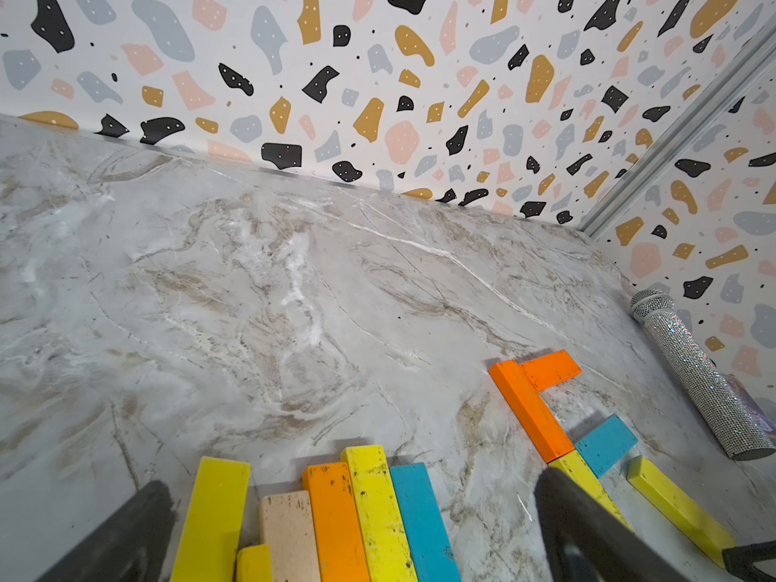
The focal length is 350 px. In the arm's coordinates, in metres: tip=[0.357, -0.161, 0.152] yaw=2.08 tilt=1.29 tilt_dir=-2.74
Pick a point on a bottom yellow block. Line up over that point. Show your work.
Bottom yellow block: at (248, 565)
Going straight down, the gripper lands at: (262, 577)
Offset right in the picture ≈ -0.008 m
Offset up in the picture ≈ 0.004 m
Picture right, in the arm's axes = (cos(yaw), sin(yaw)) = (cos(2.08), sin(2.08)) = (-0.487, 0.873)
Picture up, in the arm's axes = (-sin(yaw), cos(yaw)) = (-0.873, -0.487)
Move = offset right × picture right + offset up × picture up = -0.008 × (-0.487, 0.873) + 0.004 × (-0.873, -0.487) = (0.000, -0.009) m
Goal = tip + move = (0.357, -0.161) + (0.000, -0.009) = (0.357, -0.170) m
Distance to move = √(0.000² + (-0.009)²) = 0.009 m
Lined up before the move (within 0.02 m)? 0.009 < 0.02, so yes
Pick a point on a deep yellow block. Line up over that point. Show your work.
Deep yellow block: at (213, 524)
Going straight down, the gripper lands at: (262, 577)
Offset right in the picture ≈ -0.028 m
Offset up in the picture ≈ 0.022 m
Picture right, in the arm's axes = (cos(yaw), sin(yaw)) = (cos(2.08), sin(2.08)) = (-0.487, 0.873)
Picture up, in the arm's axes = (-sin(yaw), cos(yaw)) = (-0.873, -0.487)
Move = offset right × picture right + offset up × picture up = -0.028 × (-0.487, 0.873) + 0.022 × (-0.873, -0.487) = (-0.006, -0.035) m
Goal = tip + move = (0.357, -0.161) + (-0.006, -0.035) = (0.351, -0.196) m
Distance to move = √((-0.006)² + (-0.035)²) = 0.036 m
Lined up before the move (within 0.02 m)? 0.036 ≥ 0.02, so no
